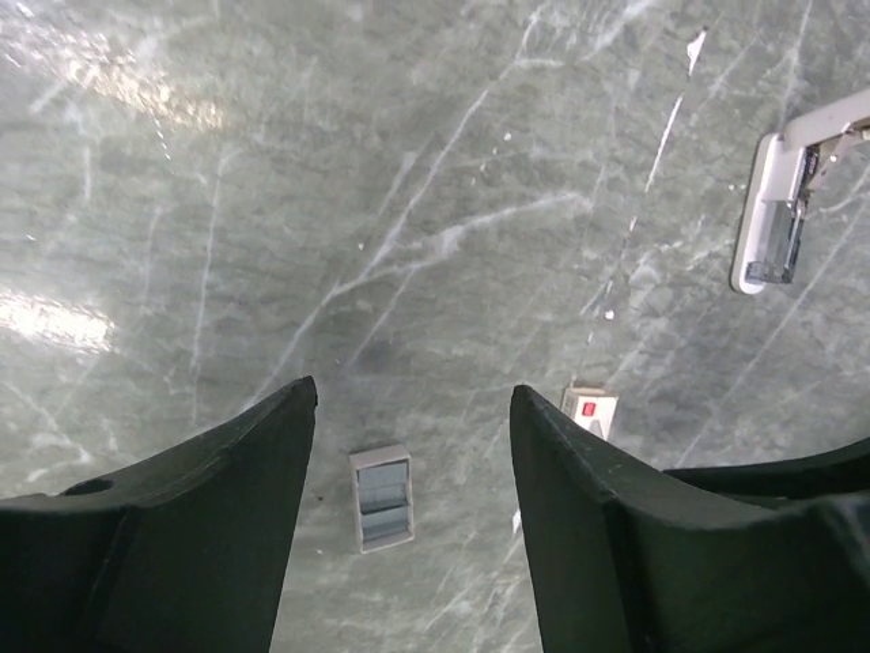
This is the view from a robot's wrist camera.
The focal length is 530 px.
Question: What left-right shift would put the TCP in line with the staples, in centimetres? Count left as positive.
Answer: +2.1

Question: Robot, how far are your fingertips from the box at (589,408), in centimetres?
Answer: 19.9

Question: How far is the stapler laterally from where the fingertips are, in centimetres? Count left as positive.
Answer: -22.5

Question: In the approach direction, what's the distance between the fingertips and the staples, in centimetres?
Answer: 2.9

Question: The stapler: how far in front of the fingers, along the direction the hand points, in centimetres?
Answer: 19.7

